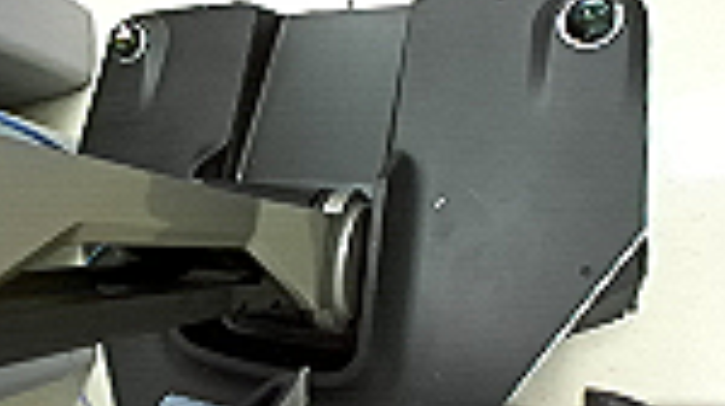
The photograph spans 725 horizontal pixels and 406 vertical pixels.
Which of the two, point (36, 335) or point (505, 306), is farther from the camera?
point (505, 306)

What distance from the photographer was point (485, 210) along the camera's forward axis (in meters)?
0.403

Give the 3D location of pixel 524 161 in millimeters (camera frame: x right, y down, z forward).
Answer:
(151, -38, 402)

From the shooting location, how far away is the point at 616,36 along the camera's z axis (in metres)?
0.397

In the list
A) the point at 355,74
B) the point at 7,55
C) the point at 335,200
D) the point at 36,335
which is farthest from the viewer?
the point at 7,55

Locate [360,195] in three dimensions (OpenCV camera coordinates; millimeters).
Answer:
(-2, -6, 368)

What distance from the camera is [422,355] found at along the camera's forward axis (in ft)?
1.295

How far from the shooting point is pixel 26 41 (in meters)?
0.835

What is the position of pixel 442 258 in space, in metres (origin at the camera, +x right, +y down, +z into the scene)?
(0.074, 0.052, 0.402)

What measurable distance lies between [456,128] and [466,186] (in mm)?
60

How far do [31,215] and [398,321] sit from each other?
30.7 cm

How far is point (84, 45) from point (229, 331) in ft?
2.736

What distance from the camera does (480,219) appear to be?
1.313ft

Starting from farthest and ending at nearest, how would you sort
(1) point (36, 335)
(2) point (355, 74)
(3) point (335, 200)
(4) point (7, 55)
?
(4) point (7, 55) → (2) point (355, 74) → (3) point (335, 200) → (1) point (36, 335)

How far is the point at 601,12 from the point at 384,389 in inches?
15.52

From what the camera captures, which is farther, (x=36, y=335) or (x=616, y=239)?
(x=616, y=239)

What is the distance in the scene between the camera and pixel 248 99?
20.60 inches

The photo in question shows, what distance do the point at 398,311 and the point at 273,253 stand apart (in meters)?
0.177

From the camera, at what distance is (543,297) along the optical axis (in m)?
0.374

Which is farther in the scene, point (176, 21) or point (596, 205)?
point (176, 21)

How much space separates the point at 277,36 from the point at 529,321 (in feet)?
1.449

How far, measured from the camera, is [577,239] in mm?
374

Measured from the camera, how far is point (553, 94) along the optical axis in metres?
0.407
